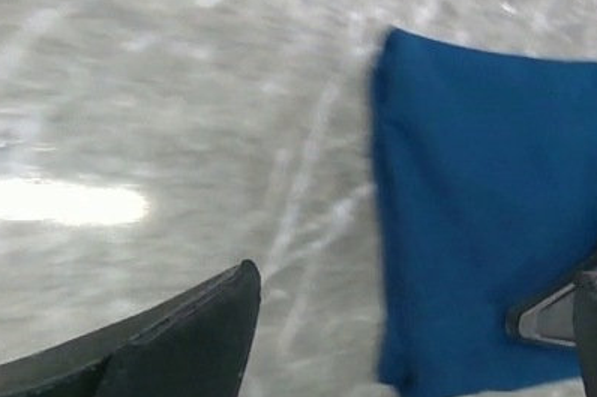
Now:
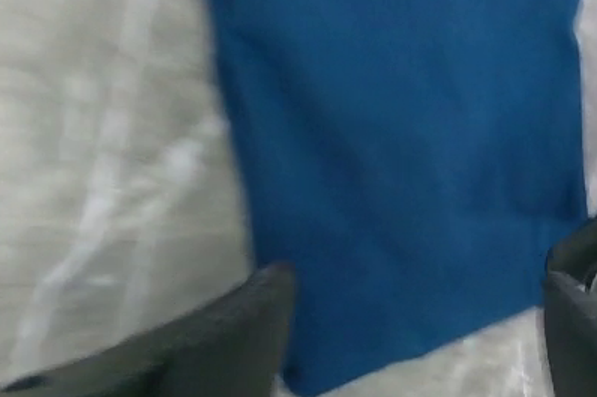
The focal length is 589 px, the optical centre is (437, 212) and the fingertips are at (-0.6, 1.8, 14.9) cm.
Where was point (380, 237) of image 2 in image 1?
[484, 285]
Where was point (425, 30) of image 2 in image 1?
[528, 125]
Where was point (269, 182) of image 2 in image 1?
[402, 233]
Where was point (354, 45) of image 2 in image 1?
[474, 134]
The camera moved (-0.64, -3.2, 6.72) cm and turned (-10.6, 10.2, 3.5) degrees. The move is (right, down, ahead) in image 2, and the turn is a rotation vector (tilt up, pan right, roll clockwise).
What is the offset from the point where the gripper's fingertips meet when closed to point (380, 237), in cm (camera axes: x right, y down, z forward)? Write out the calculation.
Match in image 1: (484, 285)
Lens distortion: small
With the camera's turn undone = (484, 285) rotated by (10.6, -10.2, -3.5) degrees = (380, 176)
Disparity in y = 176 - 237 = -61 px
Pixels from centre = 176 - 212 = -36 px
Depth = (focal length × move down - pixels from centre × move ahead) / disparity = (589 × (-3.2) - (-36) × 6.72) / (-61) = (-1884.8 - (-241.92)) / (-61) = -1642.88 / (-61) = 26.9 cm
Right of the camera = (x - centre x) × depth / focal length = (380 - 437) × 26.9 / 589 = -2.6 cm
Down from the camera = (y - centre y) × depth / focal length = (237 - 212) × 26.9 / 589 = 1.1 cm
From the fingertips = (right, down, depth) - fingertips = (-2.6, 1.1, 26.9) - (-0.6, 1.8, 14.9) = (-2.0, -0.7, 12.0) cm
Between the fingers? no
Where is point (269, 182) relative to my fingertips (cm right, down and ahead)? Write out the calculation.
Match in image 1: (402, 233)
Lens distortion: small
With the camera's turn undone = (402, 233) rotated by (10.6, -10.2, -3.5) degrees = (291, 128)
Disparity in y = 128 - 182 = -54 px
Pixels from centre = 128 - 212 = -84 px
Depth = (focal length × move down - pixels from centre × move ahead) / disparity = (589 × (-3.2) - (-84) × 6.72) / (-54) = (-1884.8 - (-564.48)) / (-54) = -1320.32 / (-54) = 24.5 cm
Right of the camera = (x - centre x) × depth / focal length = (269 - 437) × 24.5 / 589 = -7.0 cm
Down from the camera = (y - centre y) × depth / focal length = (182 - 212) × 24.5 / 589 = -1.2 cm
From the fingertips = (right, down, depth) - fingertips = (-7.0, -1.2, 24.5) - (-0.6, 1.8, 14.9) = (-6.4, -3.0, 9.6) cm
Between the fingers? no
